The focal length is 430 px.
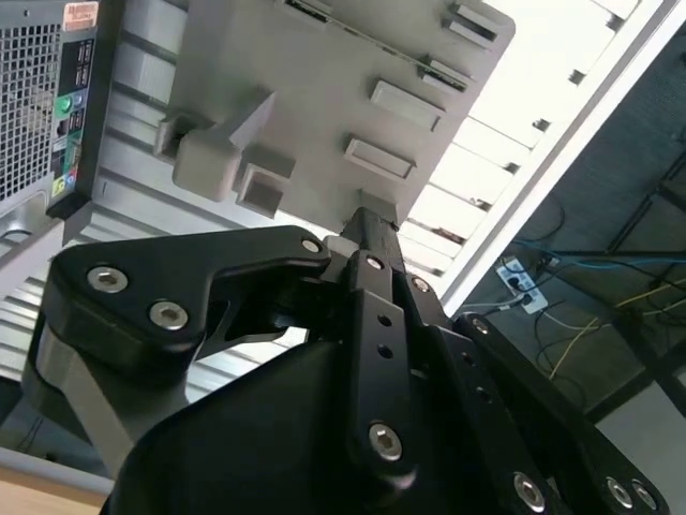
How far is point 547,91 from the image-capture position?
0.32 metres

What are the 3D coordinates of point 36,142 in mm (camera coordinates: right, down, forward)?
(-208, -76, 286)

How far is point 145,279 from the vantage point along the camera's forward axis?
0.260 feet

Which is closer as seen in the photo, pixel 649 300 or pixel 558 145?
pixel 558 145

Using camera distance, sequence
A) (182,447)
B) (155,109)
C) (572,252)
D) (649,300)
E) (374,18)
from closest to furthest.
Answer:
(182,447) → (374,18) → (155,109) → (572,252) → (649,300)

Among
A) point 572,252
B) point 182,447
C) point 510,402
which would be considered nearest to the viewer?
point 182,447

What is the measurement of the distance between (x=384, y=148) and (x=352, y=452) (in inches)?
12.00

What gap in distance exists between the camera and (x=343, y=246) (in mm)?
138

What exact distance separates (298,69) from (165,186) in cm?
16.0

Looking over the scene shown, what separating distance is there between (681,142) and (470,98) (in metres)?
1.17

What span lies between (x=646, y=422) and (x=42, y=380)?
1.95 m

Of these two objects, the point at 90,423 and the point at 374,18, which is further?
the point at 374,18

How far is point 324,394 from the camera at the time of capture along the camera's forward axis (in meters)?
0.08

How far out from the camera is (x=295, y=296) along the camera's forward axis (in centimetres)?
11.3

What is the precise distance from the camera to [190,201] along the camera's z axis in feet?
1.26

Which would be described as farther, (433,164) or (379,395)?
(433,164)

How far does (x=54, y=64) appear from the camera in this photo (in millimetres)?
270

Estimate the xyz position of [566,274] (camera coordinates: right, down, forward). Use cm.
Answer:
(70.6, 6.2, 132.5)

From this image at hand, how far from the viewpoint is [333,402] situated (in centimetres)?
7.7

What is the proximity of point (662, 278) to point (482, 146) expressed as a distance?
1.33 metres

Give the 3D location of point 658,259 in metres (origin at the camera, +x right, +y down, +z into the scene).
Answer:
(0.855, 0.013, 1.131)

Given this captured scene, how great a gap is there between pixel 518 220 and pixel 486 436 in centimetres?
34.1

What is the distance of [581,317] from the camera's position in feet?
4.75
